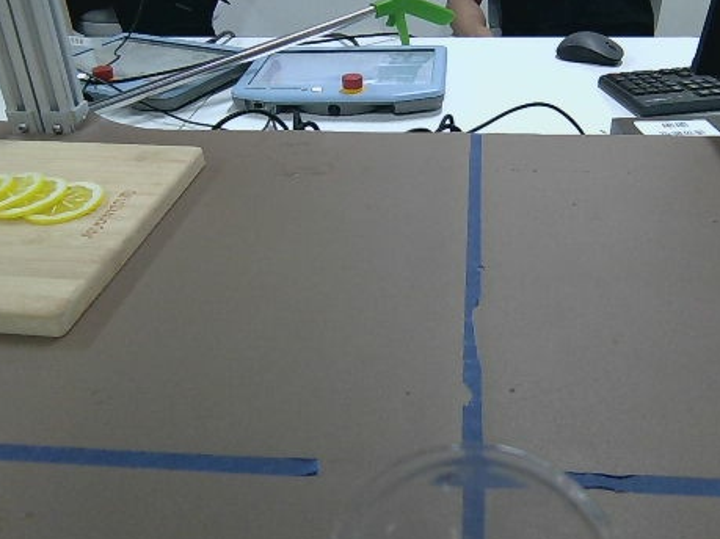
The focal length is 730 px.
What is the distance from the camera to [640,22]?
1522mm

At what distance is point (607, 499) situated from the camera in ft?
1.045

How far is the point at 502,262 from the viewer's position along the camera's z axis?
1.575 ft

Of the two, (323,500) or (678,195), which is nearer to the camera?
(323,500)

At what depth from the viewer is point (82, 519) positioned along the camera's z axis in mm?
329

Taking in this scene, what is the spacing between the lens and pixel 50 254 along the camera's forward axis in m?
0.482

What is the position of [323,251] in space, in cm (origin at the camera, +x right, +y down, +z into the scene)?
(-2.5, -1.3, 50.3)

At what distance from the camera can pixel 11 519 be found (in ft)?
1.087

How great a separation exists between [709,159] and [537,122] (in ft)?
1.180

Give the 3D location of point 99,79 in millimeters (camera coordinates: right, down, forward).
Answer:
(-367, -270, 1035)

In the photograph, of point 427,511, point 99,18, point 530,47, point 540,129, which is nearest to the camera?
point 427,511

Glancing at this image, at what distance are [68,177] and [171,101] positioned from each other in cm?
47.2

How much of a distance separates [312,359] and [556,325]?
143 mm

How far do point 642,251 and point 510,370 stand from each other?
0.516 ft

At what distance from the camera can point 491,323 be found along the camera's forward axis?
42.7 cm

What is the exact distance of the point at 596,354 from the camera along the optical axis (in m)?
0.399

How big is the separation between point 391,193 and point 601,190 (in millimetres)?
165

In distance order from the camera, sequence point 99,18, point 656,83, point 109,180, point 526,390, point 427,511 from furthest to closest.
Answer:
point 99,18
point 656,83
point 109,180
point 526,390
point 427,511

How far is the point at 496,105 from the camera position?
991 mm

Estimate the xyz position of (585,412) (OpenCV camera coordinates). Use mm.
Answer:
(113, 72, 362)

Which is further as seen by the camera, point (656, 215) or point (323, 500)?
point (656, 215)

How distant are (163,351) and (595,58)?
0.932m

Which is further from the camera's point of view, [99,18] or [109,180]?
[99,18]
